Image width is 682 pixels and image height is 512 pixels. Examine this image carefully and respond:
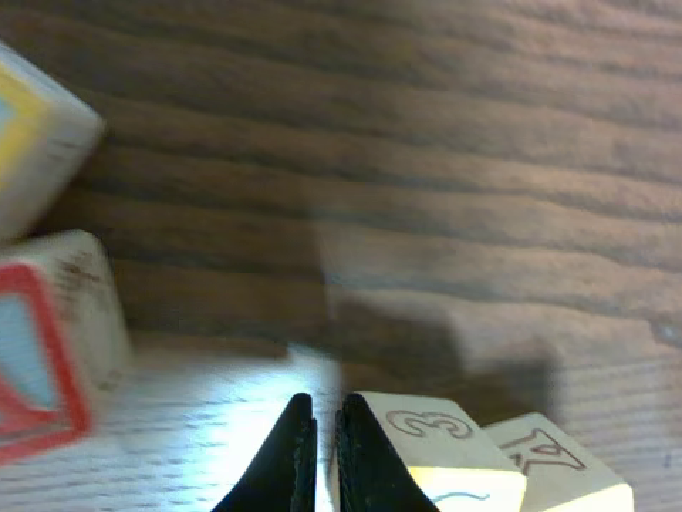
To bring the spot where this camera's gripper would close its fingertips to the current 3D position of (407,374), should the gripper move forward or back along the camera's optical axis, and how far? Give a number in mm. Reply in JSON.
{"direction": "forward", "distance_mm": 22}

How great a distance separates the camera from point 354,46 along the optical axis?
98mm

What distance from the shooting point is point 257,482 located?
0.060 meters

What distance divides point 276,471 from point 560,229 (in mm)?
94

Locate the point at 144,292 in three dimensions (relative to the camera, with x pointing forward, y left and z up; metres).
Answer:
(0.097, 0.042, -0.008)

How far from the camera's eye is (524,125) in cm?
11.2

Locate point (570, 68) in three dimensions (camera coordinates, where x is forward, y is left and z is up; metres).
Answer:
(0.112, -0.055, 0.045)

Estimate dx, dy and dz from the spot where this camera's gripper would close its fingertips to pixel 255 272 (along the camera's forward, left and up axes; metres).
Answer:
(0.007, 0.015, 0.030)

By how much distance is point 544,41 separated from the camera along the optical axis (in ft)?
0.357

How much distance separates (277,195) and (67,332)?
49mm

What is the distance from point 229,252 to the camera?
10.0 cm

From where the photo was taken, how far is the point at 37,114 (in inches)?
2.40

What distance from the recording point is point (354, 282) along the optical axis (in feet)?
0.357

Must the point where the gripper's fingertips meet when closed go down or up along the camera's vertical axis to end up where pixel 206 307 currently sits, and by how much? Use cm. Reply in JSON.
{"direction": "up", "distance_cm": 2.2}

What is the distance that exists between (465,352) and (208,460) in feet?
0.226

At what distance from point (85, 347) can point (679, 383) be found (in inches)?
6.29

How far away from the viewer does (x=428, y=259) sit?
11.2cm

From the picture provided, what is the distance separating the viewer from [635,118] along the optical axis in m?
0.119

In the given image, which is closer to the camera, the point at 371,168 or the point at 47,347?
the point at 47,347

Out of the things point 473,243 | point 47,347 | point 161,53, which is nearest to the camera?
point 47,347

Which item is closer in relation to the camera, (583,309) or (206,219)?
(206,219)

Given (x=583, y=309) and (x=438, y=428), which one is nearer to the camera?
(x=438, y=428)

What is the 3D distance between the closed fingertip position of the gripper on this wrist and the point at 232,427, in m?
0.026

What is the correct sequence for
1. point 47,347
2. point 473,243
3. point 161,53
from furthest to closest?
point 473,243 → point 161,53 → point 47,347

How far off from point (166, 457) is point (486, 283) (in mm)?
88

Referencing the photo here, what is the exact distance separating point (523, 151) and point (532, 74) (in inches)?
0.70

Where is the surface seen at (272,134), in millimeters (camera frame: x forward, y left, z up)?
(98, 15, 26)
